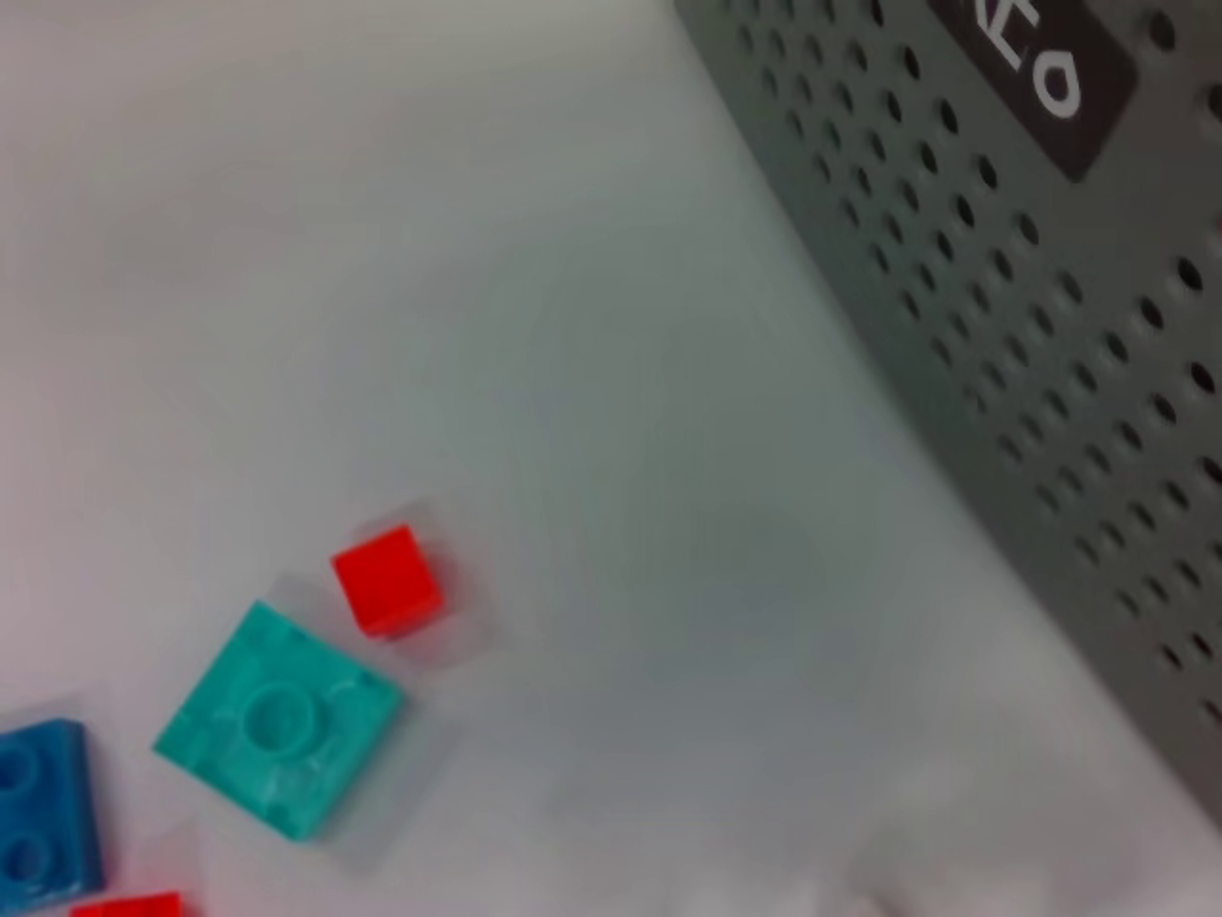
- Looking at the picture, is the black label down or up from the block at (281, 725)? Just say which.
= up
- In terms of width, is the block at (281, 725) smaller than 1 cm?
= no
- Toward the block at (281, 725): must the black label shift left or right in the frame?
= left
- When the black label is the comparison point, does the block at (281, 725) sit farther from the camera or closer to it?
= farther
